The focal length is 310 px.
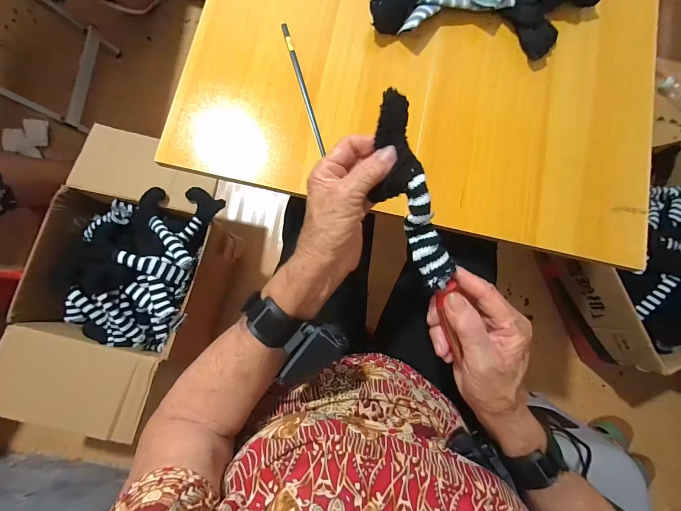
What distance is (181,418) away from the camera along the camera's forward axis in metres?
0.278

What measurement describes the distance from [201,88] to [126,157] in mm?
353

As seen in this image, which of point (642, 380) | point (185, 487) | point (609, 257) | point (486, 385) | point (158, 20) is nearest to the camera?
point (185, 487)

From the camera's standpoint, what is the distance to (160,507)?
196 millimetres

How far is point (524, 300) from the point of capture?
89.4 cm

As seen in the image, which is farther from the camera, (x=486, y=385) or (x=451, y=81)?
(x=451, y=81)

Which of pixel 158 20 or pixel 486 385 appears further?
pixel 158 20

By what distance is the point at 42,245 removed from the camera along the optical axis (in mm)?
596

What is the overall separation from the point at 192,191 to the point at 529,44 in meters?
0.582

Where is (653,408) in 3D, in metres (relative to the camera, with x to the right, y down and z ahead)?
(0.863, 0.421, 0.867)

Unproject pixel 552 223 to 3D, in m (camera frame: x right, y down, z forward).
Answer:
(0.257, -0.039, 0.381)

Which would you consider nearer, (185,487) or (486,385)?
(185,487)

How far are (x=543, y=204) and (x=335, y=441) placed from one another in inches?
13.94

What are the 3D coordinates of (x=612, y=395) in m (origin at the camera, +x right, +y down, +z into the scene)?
(0.754, 0.388, 0.873)

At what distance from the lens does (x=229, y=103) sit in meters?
0.379

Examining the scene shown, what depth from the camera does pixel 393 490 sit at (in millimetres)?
236

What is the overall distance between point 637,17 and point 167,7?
3.729 feet

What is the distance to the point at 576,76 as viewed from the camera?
16.23 inches

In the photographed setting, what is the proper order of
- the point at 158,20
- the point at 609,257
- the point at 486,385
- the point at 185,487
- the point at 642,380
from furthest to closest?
the point at 158,20, the point at 642,380, the point at 609,257, the point at 486,385, the point at 185,487

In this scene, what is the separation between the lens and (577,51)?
42.0 cm

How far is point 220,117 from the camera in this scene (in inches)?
14.83

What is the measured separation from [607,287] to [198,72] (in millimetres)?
878

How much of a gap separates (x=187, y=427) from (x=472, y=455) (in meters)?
0.262
